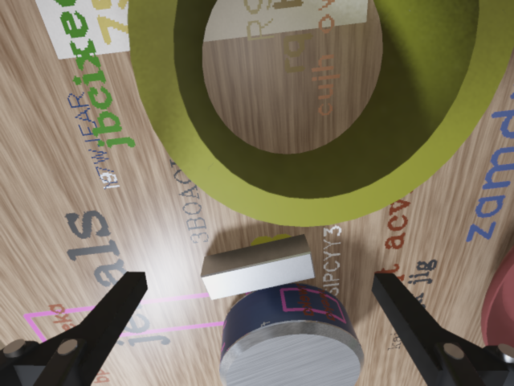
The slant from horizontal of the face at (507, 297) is 0 degrees.
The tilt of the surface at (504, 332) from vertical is 64 degrees.
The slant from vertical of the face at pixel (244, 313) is 0 degrees.
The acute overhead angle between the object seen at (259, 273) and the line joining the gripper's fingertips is 14 degrees.
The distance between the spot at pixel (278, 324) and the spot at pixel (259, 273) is 1 in.
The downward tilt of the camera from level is 64 degrees.
